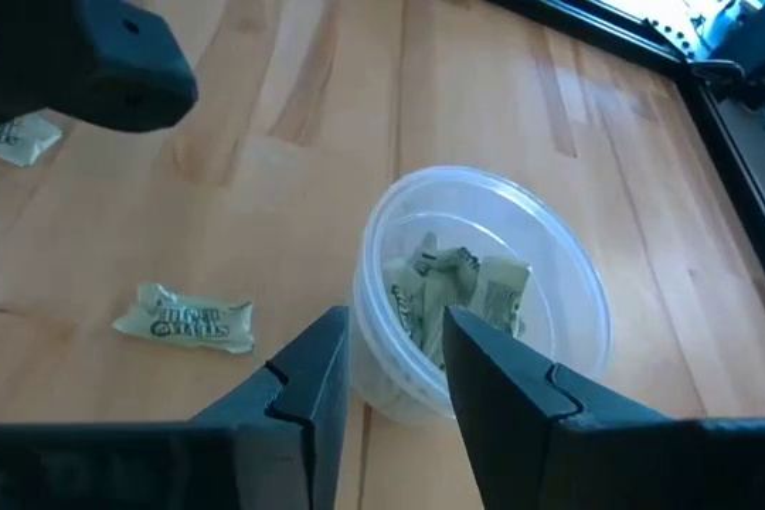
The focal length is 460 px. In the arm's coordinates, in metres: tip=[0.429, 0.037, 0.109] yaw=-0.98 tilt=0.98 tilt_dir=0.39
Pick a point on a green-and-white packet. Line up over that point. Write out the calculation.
Green-and-white packet: at (187, 320)
Going straight down, the gripper lands at: (310, 439)
Error right in the image ≈ -0.061 m
Error up in the image ≈ 0.044 m
Image right, in the arm's axes = (cos(yaw), sin(yaw)) = (cos(-0.98), sin(-0.98)) = (0.557, -0.830)
Image up, in the arm's axes = (-sin(yaw), cos(yaw)) = (0.830, 0.557)
Move = error right * image right + error up * image up = -0.061 * (0.557, -0.830) + 0.044 * (0.830, 0.557) = (0.003, 0.075) m
Goal = tip + move = (0.429, 0.037) + (0.003, 0.075) = (0.432, 0.112) m
Distance to move = sqrt(0.003^2 + 0.075^2) = 0.075 m
Lined up to begin with (within 0.02 m)? 0.075 >= 0.02, so no
